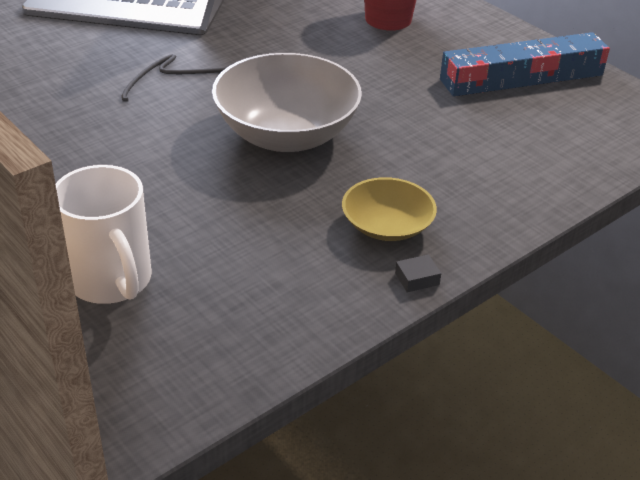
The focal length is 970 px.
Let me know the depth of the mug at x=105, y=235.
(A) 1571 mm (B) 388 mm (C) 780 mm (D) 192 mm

(C)

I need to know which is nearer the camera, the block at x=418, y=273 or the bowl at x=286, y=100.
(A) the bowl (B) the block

(B)

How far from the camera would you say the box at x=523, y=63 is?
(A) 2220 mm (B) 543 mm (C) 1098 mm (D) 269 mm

(C)

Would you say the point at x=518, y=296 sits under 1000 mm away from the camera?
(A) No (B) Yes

(A)

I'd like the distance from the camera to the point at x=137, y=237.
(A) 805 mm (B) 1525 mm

(A)

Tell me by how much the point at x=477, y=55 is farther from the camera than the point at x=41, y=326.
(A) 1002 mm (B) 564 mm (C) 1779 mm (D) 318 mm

(B)

